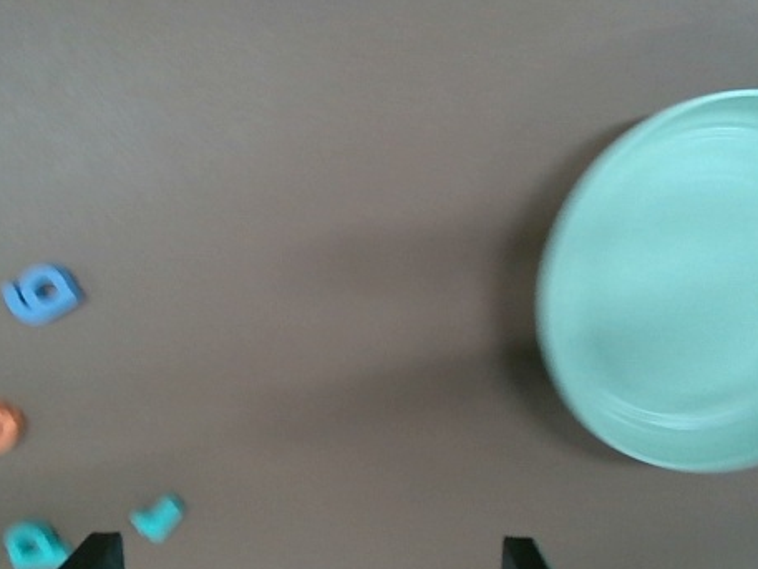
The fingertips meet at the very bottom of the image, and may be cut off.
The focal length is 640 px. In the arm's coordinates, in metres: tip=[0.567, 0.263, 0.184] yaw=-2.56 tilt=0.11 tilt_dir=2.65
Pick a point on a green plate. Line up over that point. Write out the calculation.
Green plate: at (712, 286)
Going straight down, the gripper lands at: (319, 356)
Gap right in the picture ≈ 0.212 m
Gap up in the picture ≈ 0.035 m
Picture right, in the arm's axes = (cos(yaw), sin(yaw)) = (cos(-2.56), sin(-2.56)) = (-0.836, -0.549)
Picture up, in the arm's axes = (-sin(yaw), cos(yaw)) = (0.549, -0.836)
Move = gap right × picture right + gap up × picture up = 0.212 × (-0.836, -0.549) + 0.035 × (0.549, -0.836) = (-0.158, -0.146) m
New position = tip + move = (0.567, 0.263) + (-0.158, -0.146) = (0.409, 0.117) m
Distance to move = √((-0.158)² + (-0.146)²) = 0.215 m
Lined up to begin with (within 0.02 m)? 0.215 ≥ 0.02, so no
